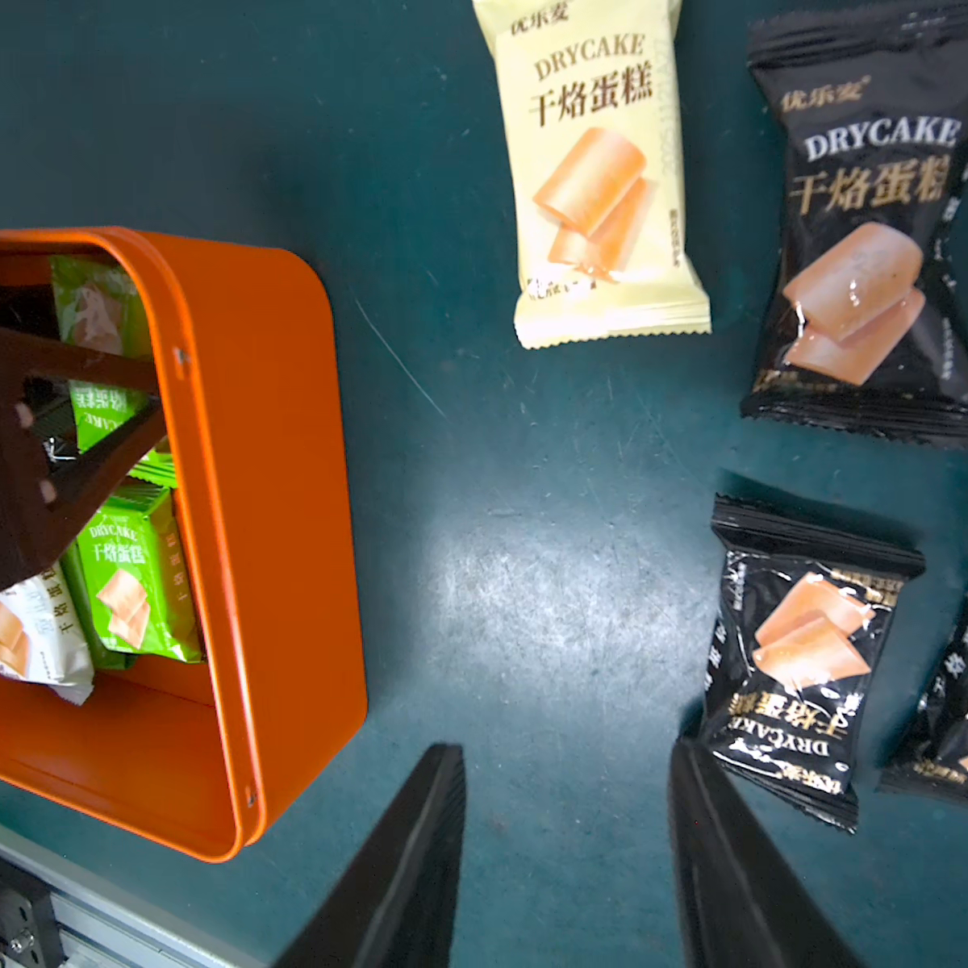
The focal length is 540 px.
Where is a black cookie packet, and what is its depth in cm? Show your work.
Position in the image: (807, 582)
Edges: (754, 781), (822, 527)
Apparent size = sqrt((822 - 754)^2 + (781 - 527)^2) = 263 px
Actual size ≈ 7.5 cm
Distance = focal length * actual size / apparent size = 540 * 7.5 / 263 = 15.4 cm
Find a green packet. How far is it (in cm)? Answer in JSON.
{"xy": [130, 542], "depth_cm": 20.4}
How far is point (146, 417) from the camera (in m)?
0.171
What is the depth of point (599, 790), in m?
0.200
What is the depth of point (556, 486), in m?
0.177
